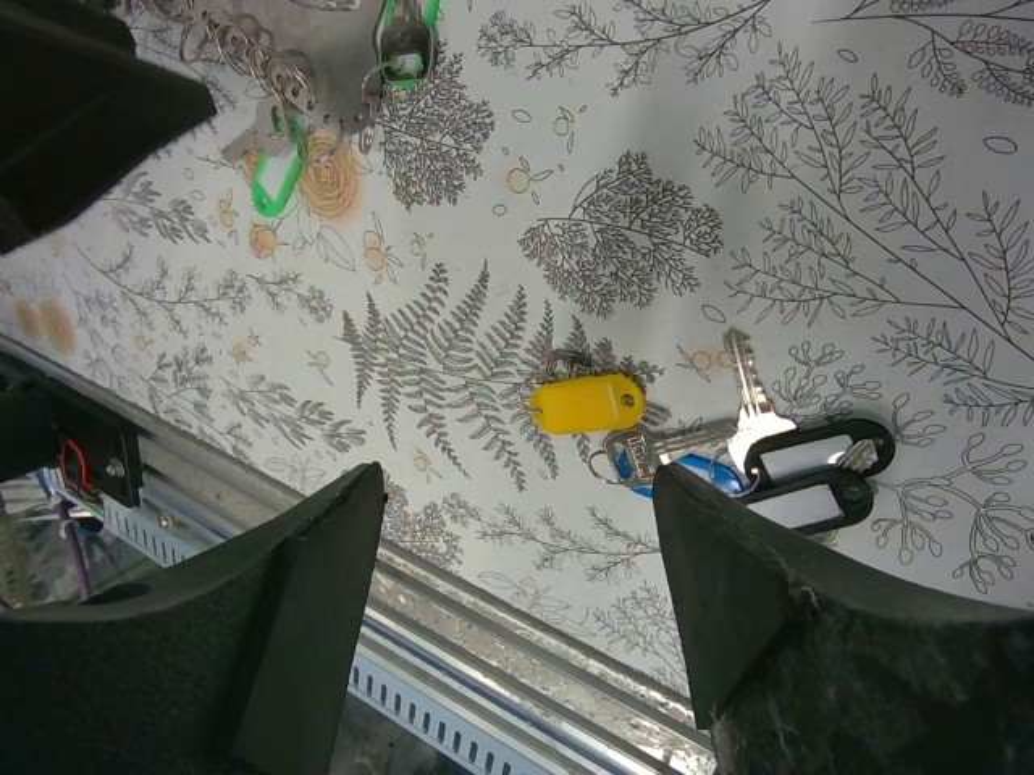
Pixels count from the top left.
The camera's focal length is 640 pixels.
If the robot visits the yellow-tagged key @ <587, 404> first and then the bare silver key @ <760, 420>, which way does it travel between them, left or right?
right
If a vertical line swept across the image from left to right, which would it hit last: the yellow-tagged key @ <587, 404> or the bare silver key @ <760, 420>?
the bare silver key
